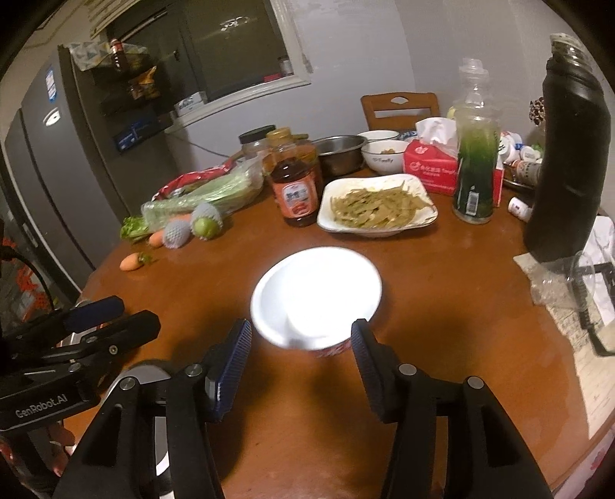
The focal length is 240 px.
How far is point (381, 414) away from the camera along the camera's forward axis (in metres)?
0.06

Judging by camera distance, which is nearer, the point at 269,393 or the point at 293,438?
the point at 293,438

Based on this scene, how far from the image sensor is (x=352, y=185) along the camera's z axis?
0.39 metres

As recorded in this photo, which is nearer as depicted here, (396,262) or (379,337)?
(379,337)

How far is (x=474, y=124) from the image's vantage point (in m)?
0.20

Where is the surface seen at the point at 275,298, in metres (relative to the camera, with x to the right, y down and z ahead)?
(-0.025, 0.033, 0.214)

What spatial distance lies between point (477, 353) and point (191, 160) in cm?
159.9

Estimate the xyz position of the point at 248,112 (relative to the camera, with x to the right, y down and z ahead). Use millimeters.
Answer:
(-312, -863, 1138)

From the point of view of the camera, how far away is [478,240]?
25.6cm

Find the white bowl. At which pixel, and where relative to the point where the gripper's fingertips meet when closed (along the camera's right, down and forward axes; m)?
(316, 294), offset (0.012, -0.005, 0.103)

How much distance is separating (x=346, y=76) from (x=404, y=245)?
124.3cm

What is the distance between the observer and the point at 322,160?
0.46m

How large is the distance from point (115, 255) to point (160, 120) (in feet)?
2.73

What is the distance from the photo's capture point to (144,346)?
25.7cm

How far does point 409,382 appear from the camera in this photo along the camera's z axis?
0.221ft

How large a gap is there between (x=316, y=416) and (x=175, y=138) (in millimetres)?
1577

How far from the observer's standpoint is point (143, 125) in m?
0.77

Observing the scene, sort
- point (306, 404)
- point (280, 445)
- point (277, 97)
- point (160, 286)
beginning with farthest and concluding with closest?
point (277, 97) > point (160, 286) > point (306, 404) > point (280, 445)
